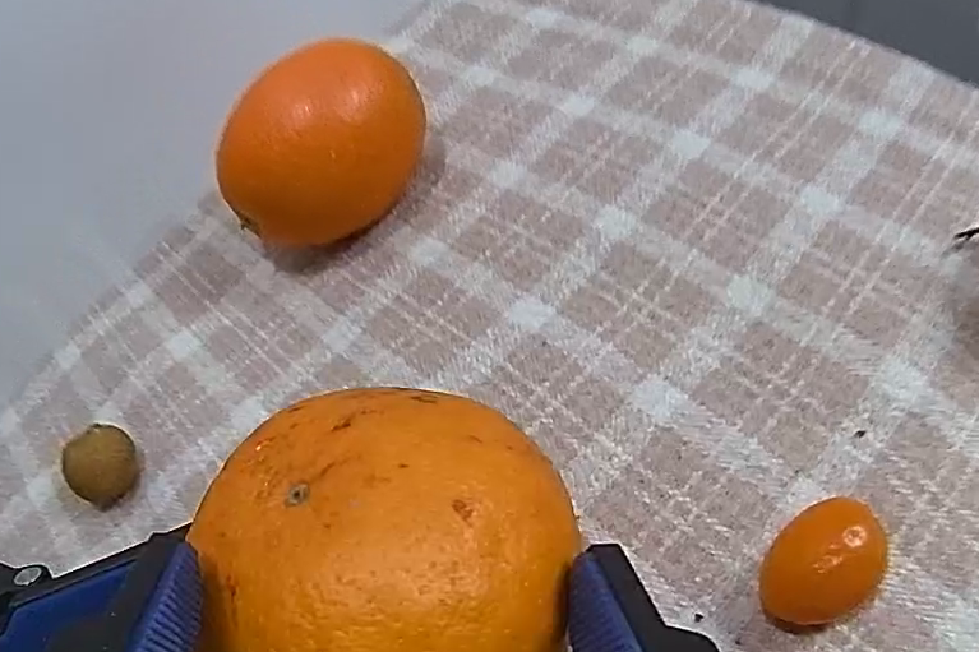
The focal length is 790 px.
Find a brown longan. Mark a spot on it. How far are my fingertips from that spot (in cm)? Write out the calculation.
Where the fingertips would meet: pixel (382, 571), depth ≈ 12.9 cm
Brown longan: pixel (98, 461), depth ≈ 24.3 cm
Forward = object depth - fingertip depth = 24.3 - 12.9 = 11.4 cm
Right of the fingertips ≈ -9.1 cm
Down from the fingertips ≈ -0.2 cm
Straight-line distance = √(forward² + right² + down²) = √(11.4² + (-9.1)² + (-0.2)²) = 14.6 cm
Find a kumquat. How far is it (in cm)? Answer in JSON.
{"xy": [823, 560], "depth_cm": 13.3}
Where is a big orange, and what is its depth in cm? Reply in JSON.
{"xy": [386, 573], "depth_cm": 10.7}
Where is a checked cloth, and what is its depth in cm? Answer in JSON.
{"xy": [817, 267], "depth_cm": 18.5}
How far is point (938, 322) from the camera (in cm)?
16.0
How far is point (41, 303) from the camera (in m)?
0.315
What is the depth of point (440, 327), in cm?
23.4
